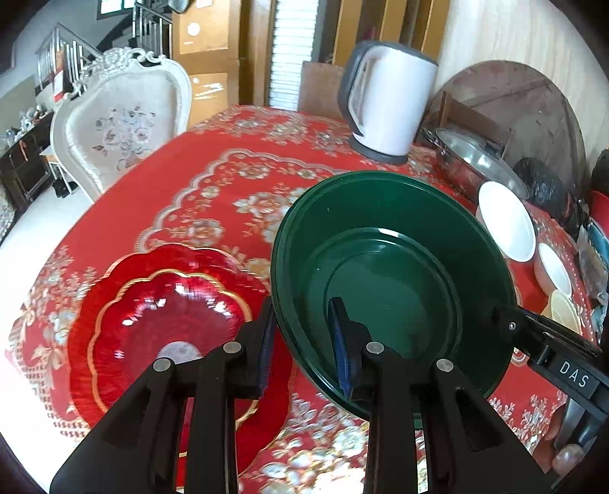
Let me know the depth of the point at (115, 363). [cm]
14.6 cm
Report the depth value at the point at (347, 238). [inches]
7.3 in
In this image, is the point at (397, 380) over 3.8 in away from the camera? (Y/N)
N
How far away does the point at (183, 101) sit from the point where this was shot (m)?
0.581 m
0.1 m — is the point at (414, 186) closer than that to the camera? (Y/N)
N
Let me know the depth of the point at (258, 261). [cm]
25.1 cm
